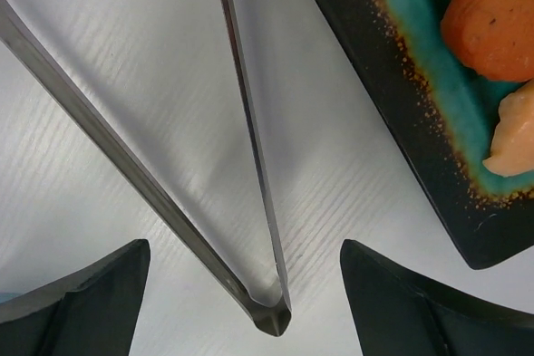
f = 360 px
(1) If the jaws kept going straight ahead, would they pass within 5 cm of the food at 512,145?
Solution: Nope
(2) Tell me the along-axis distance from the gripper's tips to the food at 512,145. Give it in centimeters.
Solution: 4.2 cm
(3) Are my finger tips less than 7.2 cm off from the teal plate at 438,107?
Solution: Nope
